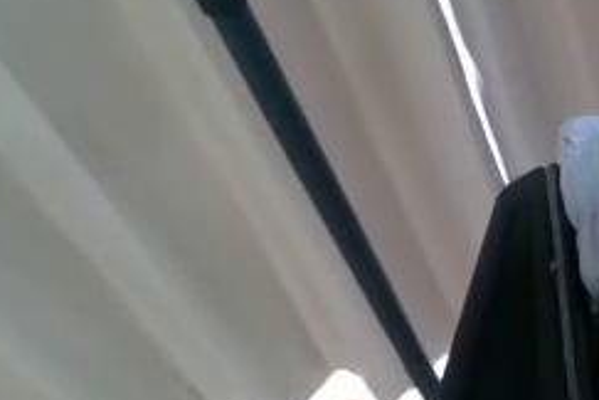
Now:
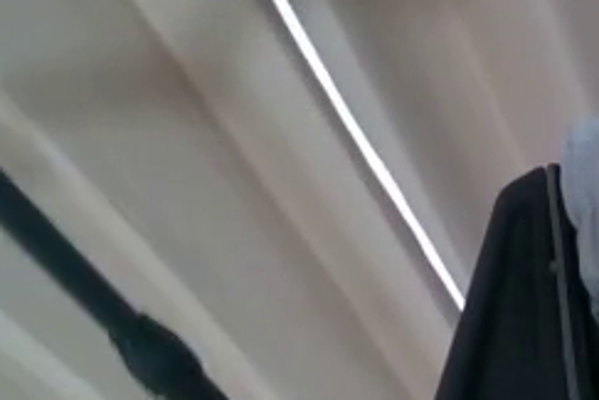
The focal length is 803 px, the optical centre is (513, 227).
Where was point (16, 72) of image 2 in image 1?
out of view
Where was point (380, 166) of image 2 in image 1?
out of view
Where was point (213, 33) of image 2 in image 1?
out of view
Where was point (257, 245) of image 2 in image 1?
out of view
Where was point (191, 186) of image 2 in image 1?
out of view
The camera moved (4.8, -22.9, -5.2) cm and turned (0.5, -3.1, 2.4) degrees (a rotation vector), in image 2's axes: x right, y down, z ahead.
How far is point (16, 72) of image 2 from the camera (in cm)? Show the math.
Same point in image 1: out of view, so can't triangulate
Depth by eye ≈ 61.5 cm
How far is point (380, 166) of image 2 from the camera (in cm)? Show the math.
Same point in image 1: out of view, so can't triangulate
Depth by eye ≈ 73.4 cm
